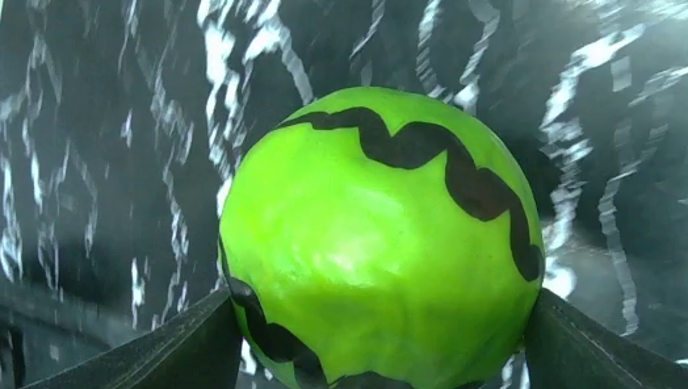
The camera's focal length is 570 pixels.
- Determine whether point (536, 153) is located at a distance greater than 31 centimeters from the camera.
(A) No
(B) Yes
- (A) No
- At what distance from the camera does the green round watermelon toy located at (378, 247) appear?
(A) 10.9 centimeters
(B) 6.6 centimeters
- (A) 10.9 centimeters
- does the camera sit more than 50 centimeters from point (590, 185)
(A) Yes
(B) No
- (B) No
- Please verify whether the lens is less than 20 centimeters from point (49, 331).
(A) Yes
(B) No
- (B) No
